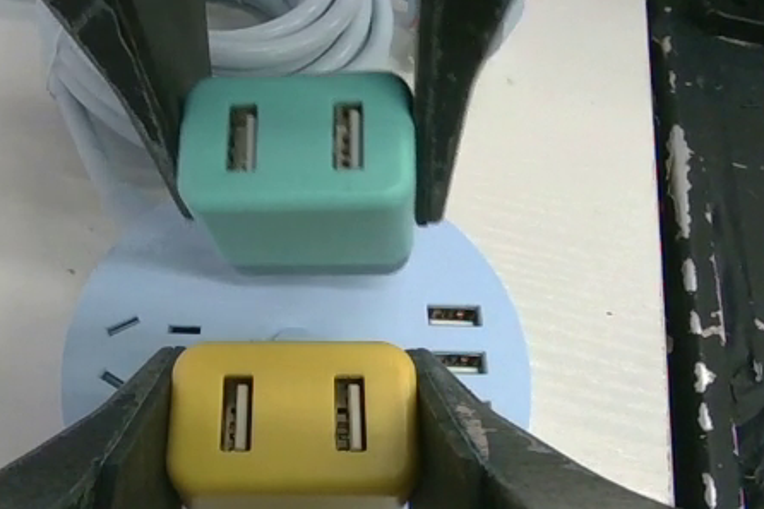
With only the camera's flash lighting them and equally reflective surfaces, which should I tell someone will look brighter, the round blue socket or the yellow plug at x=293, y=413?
the yellow plug
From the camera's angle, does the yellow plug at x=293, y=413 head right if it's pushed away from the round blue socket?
yes
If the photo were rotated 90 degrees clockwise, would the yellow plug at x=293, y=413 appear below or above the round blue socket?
below
